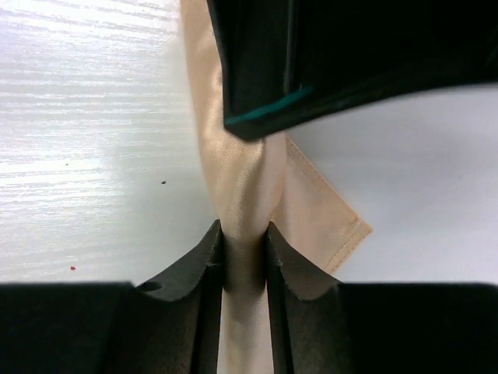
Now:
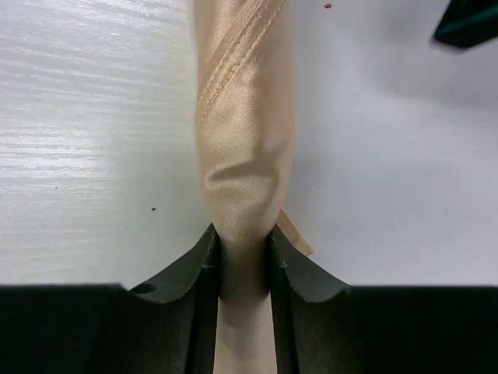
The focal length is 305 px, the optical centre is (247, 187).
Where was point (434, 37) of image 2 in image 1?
moved
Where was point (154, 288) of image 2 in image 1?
on the gripper
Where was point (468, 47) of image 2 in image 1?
moved
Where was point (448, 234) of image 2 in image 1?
[466, 201]
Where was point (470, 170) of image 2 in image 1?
[483, 132]
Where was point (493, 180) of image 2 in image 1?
out of view
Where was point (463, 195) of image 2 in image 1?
[478, 159]
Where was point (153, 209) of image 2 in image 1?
[163, 183]
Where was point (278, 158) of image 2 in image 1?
moved
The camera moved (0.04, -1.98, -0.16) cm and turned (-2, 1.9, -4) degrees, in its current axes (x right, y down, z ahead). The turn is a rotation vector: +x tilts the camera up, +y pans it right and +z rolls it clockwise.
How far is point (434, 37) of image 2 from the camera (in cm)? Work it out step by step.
Match in image 1: it moved, so can't triangulate
Depth by eye ≈ 10.8 cm
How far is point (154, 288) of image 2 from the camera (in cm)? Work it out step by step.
Match in image 1: it moves with the camera, so can't triangulate
Depth by eye ≈ 7.5 cm
